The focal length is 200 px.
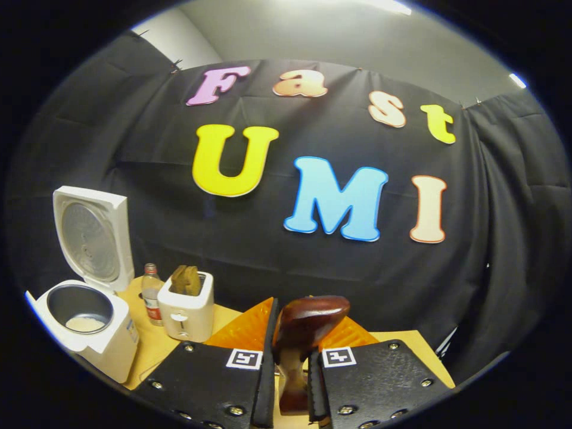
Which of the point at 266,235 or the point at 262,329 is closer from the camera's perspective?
the point at 262,329

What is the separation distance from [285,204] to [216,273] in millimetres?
391

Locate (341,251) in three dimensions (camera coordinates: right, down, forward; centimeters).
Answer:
(19.0, 14.3, 63.3)

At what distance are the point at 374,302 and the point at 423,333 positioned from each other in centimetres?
36.1

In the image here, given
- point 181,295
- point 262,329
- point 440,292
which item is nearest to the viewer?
point 262,329

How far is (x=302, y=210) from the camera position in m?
0.658

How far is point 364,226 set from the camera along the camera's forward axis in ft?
2.080

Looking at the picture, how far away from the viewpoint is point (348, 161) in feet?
2.164

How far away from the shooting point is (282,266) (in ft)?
2.126

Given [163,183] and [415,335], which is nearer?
[415,335]

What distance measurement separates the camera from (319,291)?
0.626 m

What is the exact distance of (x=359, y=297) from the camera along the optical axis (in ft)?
1.983

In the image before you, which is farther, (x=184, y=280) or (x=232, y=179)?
(x=232, y=179)

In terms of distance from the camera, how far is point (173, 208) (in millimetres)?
678

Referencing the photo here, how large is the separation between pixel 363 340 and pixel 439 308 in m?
0.852

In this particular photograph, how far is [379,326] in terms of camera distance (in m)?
0.572

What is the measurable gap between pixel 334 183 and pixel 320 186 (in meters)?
0.054

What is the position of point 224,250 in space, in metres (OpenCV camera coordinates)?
(-0.223, 0.148, 0.666)

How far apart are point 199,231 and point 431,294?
982 mm

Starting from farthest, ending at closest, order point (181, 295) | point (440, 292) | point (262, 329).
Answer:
point (440, 292), point (181, 295), point (262, 329)

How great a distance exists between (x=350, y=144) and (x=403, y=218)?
14.86 inches

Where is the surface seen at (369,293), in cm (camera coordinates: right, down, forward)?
(30.5, 32.6, 60.1)

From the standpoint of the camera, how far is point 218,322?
1.553 feet
